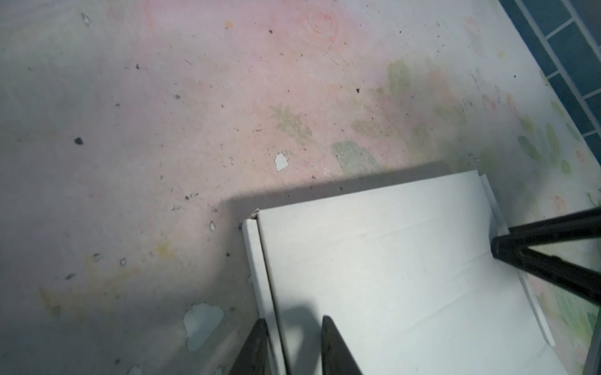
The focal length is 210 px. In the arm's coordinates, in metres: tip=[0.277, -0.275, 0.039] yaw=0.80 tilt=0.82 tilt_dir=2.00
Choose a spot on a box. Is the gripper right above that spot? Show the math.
Box: at (390, 259)
Spot straight below the gripper: (289, 326)
Gap right in the image ≈ 0.062 m
Gap up in the image ≈ 0.028 m
Image right, in the arm's axes = (cos(yaw), sin(yaw)) = (cos(0.80), sin(0.80)) = (0.697, 0.717)
Image up, in the arm's axes = (-sin(yaw), cos(yaw)) = (-0.717, 0.697)
Move = gap right × image right + gap up × image up = 0.062 × (0.697, 0.717) + 0.028 × (-0.717, 0.697) = (0.023, 0.064) m
New position = tip + move = (0.277, -0.275) + (0.023, 0.064) = (0.300, -0.211) m
Distance to move = √(0.023² + 0.064²) = 0.068 m
Lined up (within 0.02 m)? 0.068 ≥ 0.02, so no
